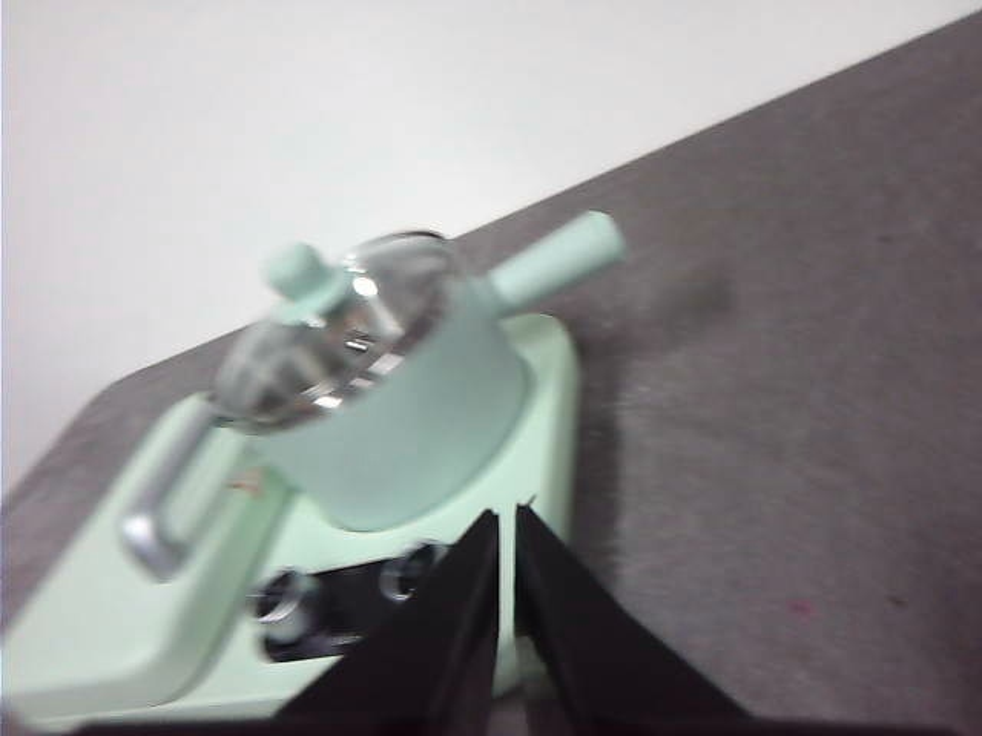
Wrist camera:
The longest side of the lid @ (x=353, y=315) is approximately 149 millimetres.
The estimated depth of the lid @ (x=353, y=315) from the camera is 353 millimetres.
